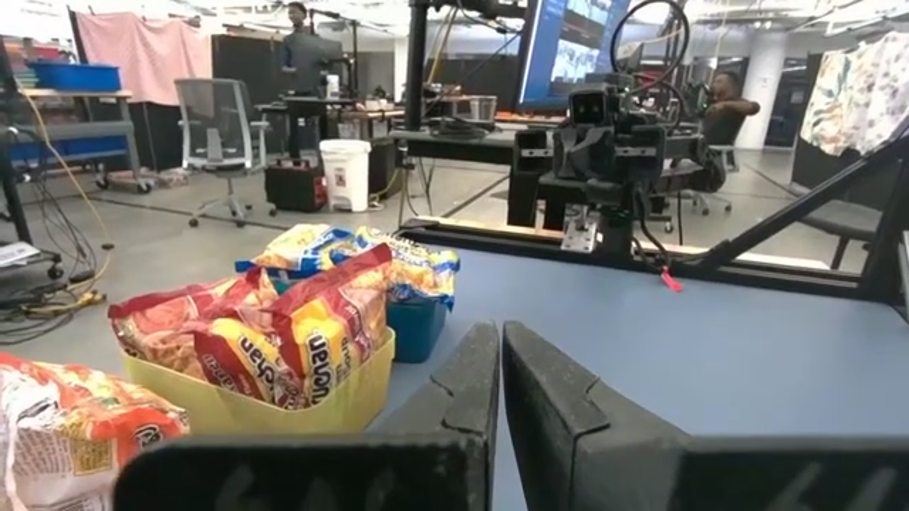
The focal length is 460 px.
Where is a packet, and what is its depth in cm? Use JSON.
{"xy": [327, 311], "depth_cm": 30.5}
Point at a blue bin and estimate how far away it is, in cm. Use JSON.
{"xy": [61, 75], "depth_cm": 362.0}
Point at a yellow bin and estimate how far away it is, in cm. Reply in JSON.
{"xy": [225, 412], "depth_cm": 31.8}
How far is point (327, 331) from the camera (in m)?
0.30
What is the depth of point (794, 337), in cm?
53.4
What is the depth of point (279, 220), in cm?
389.5
